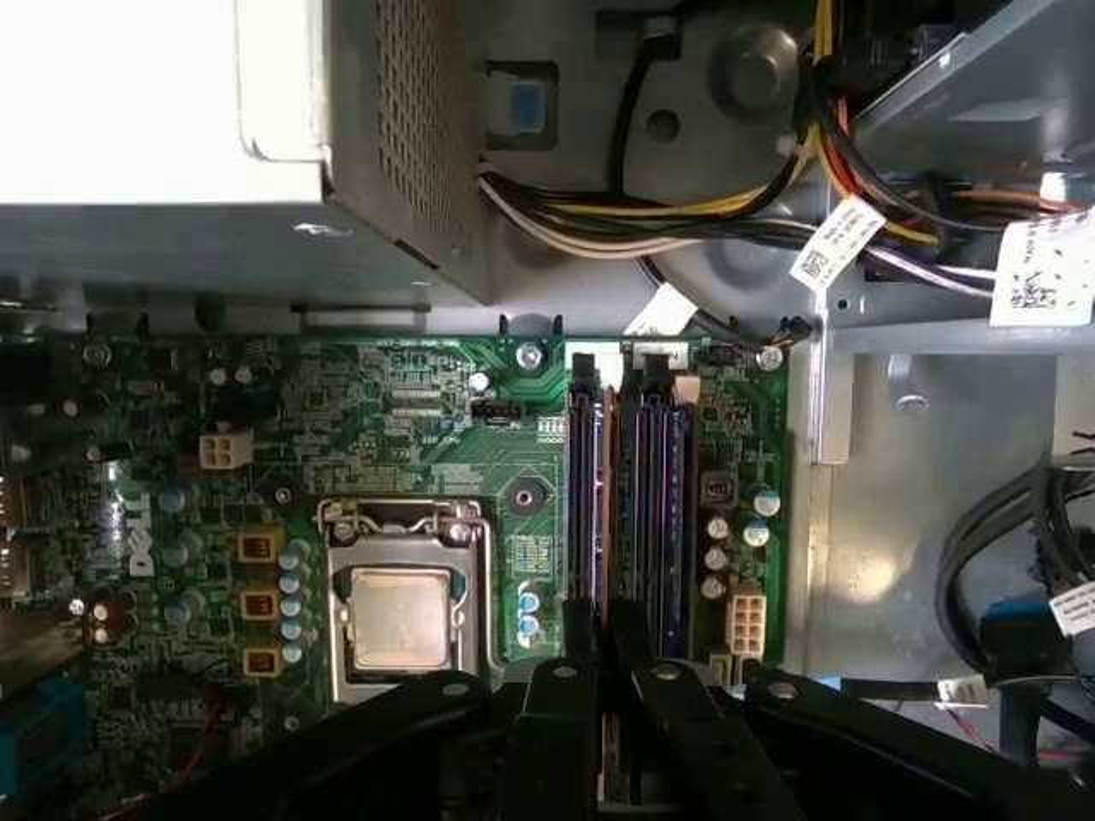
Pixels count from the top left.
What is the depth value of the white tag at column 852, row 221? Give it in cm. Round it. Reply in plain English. The white tag at column 852, row 221 lies at roughly 17 cm from the camera.
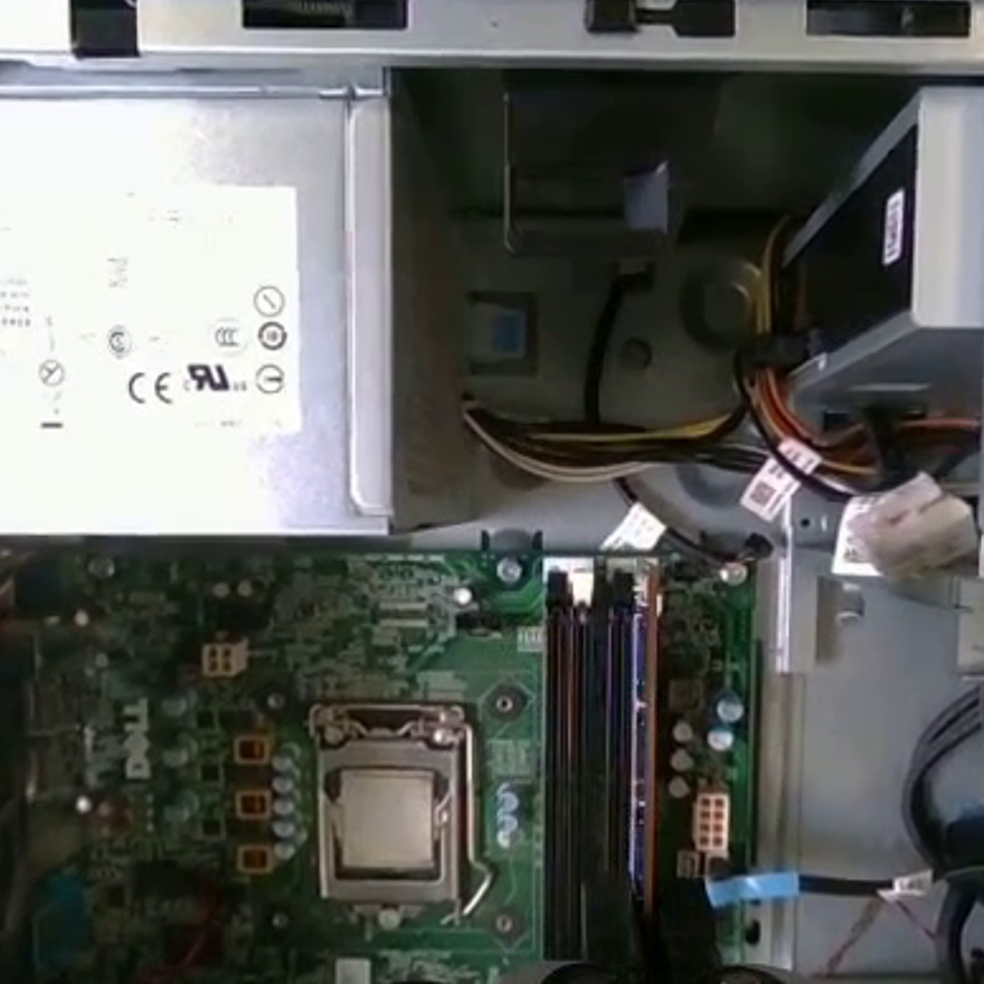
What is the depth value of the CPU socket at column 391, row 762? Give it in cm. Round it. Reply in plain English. The CPU socket at column 391, row 762 lies at roughly 33 cm from the camera.
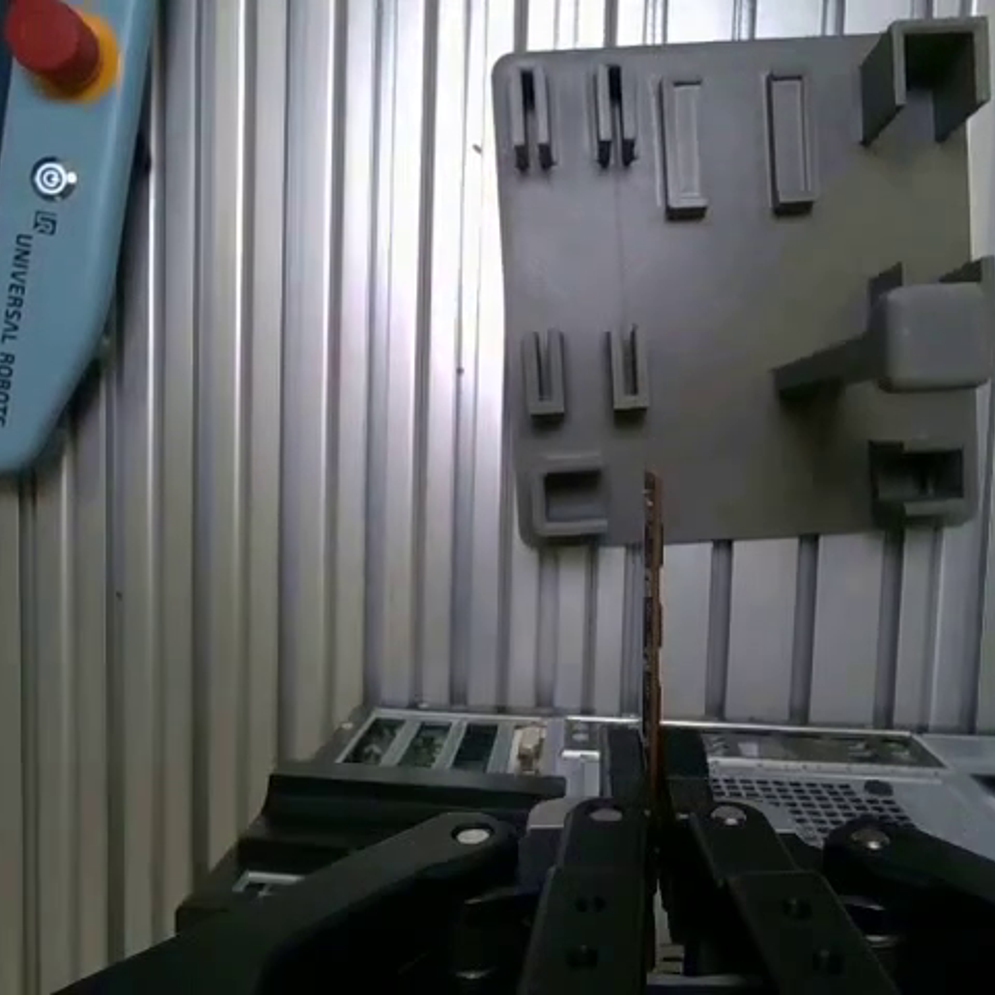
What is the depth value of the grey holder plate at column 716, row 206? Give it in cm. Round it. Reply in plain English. The grey holder plate at column 716, row 206 lies at roughly 36 cm from the camera.
